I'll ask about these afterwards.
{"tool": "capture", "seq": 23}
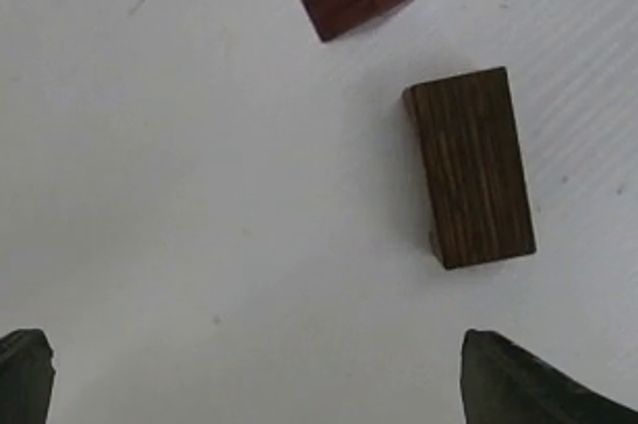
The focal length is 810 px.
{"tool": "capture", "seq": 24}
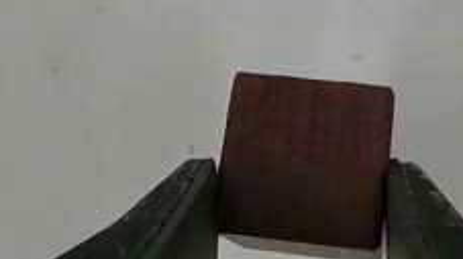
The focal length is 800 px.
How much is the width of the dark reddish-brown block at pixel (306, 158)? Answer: 3.0 cm
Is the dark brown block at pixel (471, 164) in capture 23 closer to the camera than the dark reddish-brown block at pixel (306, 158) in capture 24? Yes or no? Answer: No
